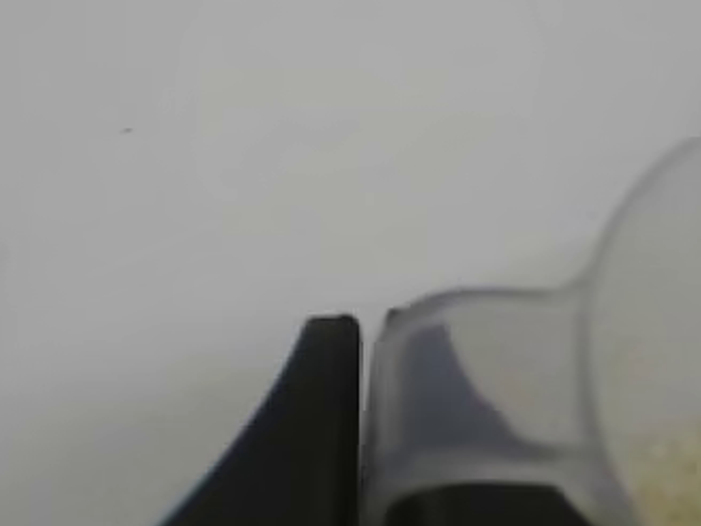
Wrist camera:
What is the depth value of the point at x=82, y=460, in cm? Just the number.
21

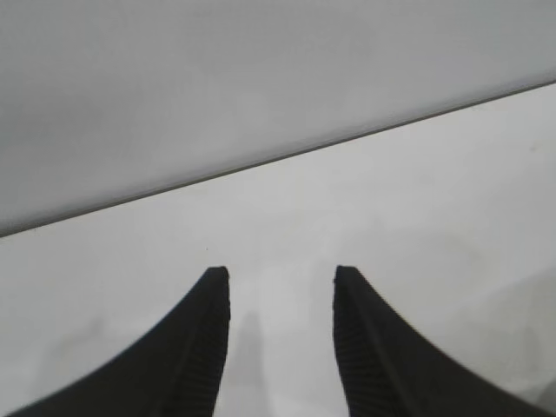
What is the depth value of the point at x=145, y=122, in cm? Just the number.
24

